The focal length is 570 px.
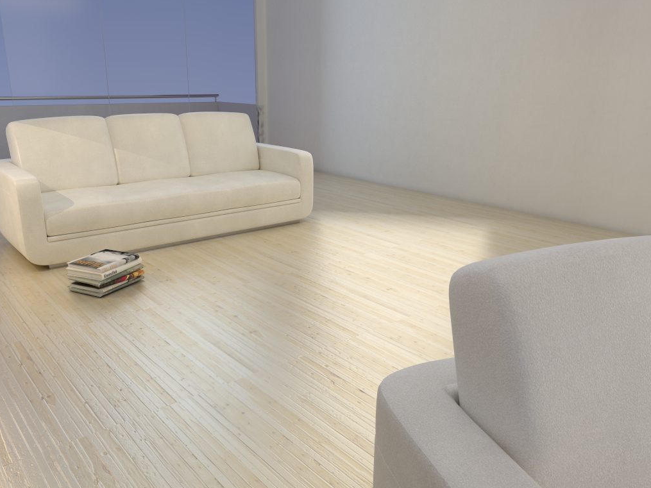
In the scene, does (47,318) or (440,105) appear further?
(440,105)

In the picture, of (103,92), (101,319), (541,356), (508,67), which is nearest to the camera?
(541,356)

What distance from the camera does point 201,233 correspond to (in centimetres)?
404

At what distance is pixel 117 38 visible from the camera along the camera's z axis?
21.0ft

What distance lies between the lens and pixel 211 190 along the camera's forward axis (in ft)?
13.2

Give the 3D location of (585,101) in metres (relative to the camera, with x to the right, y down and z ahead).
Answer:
(2.05, -1.12, 4.48)

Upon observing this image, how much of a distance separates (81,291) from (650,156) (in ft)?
13.0

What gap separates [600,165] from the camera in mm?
4480

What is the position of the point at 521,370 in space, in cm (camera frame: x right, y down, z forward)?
(30, 19, 87)

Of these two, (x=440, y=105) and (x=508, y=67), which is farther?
(x=440, y=105)

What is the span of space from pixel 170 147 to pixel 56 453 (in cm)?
297

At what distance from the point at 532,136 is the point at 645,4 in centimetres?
125

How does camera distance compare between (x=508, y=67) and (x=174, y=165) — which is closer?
(x=174, y=165)

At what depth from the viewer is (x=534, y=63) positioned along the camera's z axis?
4.75 meters

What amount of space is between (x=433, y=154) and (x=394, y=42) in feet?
4.11

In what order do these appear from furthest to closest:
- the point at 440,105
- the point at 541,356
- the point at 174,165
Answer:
the point at 440,105, the point at 174,165, the point at 541,356

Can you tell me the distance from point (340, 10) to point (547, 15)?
8.35ft

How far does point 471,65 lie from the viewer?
206 inches

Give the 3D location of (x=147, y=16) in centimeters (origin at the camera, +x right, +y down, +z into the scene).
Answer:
(-205, -262, 657)

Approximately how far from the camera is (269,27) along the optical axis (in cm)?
747

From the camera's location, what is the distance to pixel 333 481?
166cm

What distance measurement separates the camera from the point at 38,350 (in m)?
2.43

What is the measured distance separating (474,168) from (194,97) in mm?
3716
